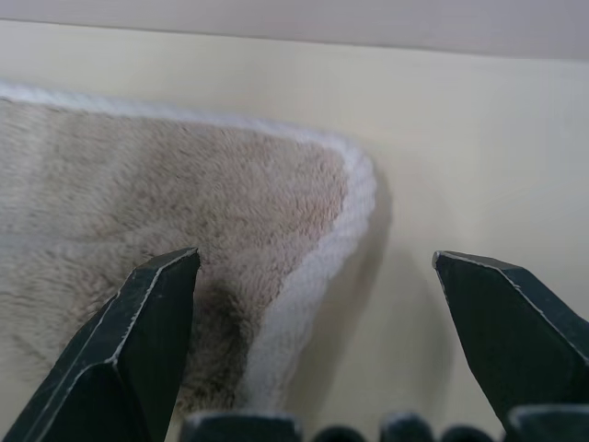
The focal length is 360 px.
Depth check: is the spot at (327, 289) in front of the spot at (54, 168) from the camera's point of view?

Yep.

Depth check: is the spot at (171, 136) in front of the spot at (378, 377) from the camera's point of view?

Nope.

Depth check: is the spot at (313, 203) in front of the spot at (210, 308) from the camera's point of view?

Nope.

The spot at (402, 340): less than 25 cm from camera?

Yep.

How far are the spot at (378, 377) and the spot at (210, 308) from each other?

5.0 cm.

